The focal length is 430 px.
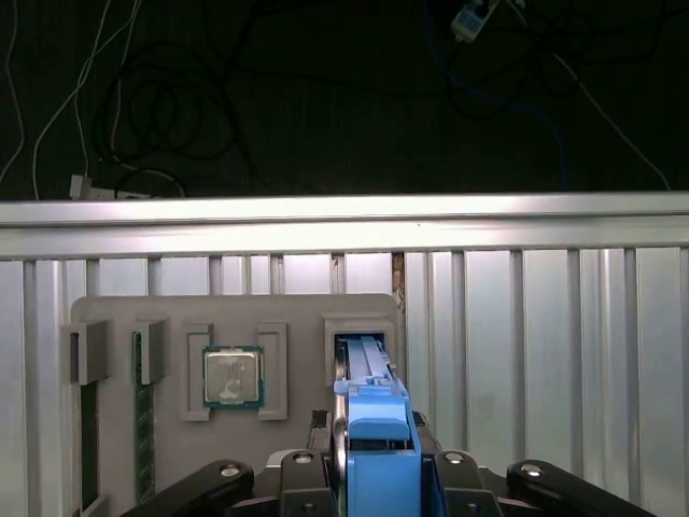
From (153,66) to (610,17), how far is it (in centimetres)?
123.0

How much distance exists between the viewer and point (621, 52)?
1.15m

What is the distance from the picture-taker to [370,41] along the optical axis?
3.647ft

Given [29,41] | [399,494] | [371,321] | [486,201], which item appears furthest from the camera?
[29,41]

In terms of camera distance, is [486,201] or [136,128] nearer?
[486,201]

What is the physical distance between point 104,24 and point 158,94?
0.764ft

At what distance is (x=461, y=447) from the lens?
11.14 inches

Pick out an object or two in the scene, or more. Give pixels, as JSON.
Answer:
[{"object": "disk", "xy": [371, 379]}]

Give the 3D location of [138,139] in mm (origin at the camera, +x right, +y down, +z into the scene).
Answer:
(-536, -324, 1097)

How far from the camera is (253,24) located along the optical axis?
1.10 metres

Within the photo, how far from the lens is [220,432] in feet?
0.88

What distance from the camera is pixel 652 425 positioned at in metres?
0.29

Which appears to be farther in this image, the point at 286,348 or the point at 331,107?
the point at 331,107

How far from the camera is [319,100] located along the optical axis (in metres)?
1.11

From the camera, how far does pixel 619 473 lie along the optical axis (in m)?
0.29

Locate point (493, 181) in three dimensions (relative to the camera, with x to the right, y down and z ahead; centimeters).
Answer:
(39.8, -22.1, 113.4)

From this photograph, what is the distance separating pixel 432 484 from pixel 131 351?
0.650ft

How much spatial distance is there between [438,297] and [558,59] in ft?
3.77
